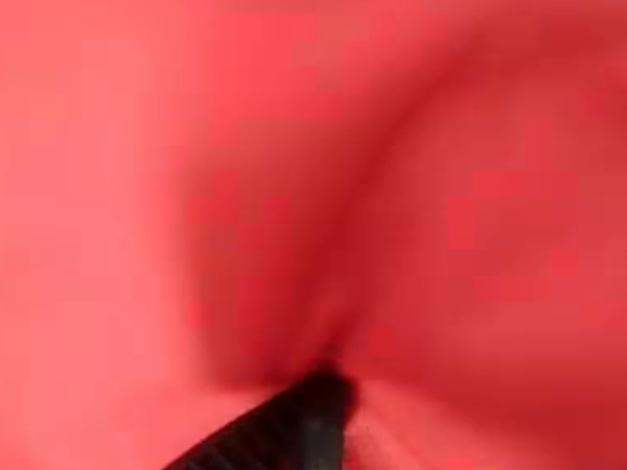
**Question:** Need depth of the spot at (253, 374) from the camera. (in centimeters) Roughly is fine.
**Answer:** Estimated at 13 cm.

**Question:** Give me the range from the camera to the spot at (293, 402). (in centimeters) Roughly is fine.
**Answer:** Its depth is about 12 cm.

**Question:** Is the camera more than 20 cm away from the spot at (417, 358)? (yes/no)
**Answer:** no

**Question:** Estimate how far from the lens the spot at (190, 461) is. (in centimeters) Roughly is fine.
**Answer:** Estimated at 10 cm.

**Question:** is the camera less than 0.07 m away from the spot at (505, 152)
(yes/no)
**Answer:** no

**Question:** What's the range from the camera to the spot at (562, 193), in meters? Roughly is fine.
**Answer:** It's roughly 0.10 m from the lens.

